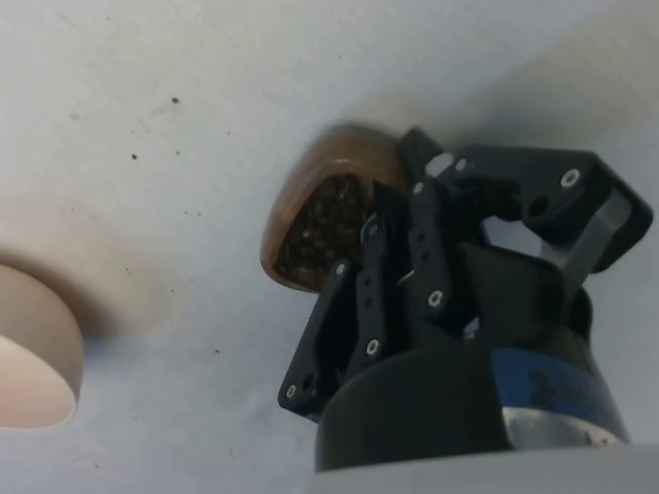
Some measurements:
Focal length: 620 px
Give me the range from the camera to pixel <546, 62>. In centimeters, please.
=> approximately 22 cm
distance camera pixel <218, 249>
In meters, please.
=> approximately 0.32 m
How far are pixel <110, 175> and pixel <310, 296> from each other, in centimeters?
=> approximately 12 cm
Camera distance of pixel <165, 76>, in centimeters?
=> approximately 25 cm
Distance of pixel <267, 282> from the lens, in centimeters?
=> approximately 33 cm
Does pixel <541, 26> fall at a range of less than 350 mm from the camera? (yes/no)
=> yes
